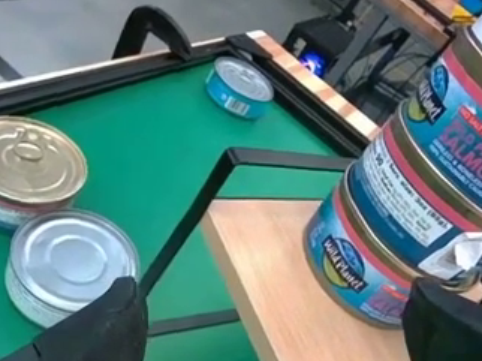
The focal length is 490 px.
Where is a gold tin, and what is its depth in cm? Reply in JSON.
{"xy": [23, 161], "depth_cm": 35.6}
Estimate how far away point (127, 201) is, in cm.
43.8
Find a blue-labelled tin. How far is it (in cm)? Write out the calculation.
Location: (442, 235)
Endpoints: (399, 259), (455, 188)
Size in pixels = √((455 - 399)² + (259 - 188)²) = 90 px
Physical size ≈ 4.1 cm
Distance = focal length · physical size / size in pixels = 490 · 4.1 / 90 = 22.3 cm
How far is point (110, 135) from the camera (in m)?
0.48
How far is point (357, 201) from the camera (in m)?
0.23
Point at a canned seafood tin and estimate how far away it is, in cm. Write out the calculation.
Location: (72, 253)
Endpoints: (8, 291), (118, 227)
Size in pixels = √((118 - 8)² + (291 - 227)²) = 127 px
Physical size ≈ 8.8 cm
Distance = focal length · physical size / size in pixels = 490 · 8.8 / 127 = 34.0 cm
